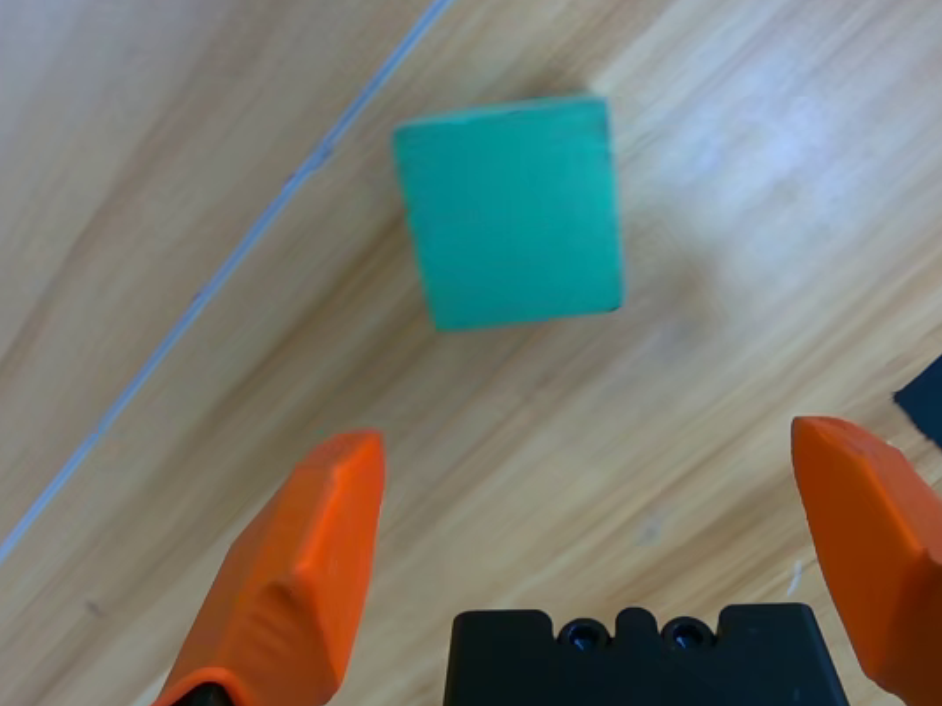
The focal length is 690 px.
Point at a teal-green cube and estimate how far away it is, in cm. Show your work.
Location: (507, 185)
Edges: (497, 105), (527, 321)
Size in the image = √((527 - 497)² + (321 - 105)²) = 218 px
True size ≈ 4.1 cm
Depth = focal length × true size / size in the image = 690 × 4.1 / 218 = 13.0 cm
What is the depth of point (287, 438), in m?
0.200
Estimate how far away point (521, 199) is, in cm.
13.1
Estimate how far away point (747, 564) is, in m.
0.221
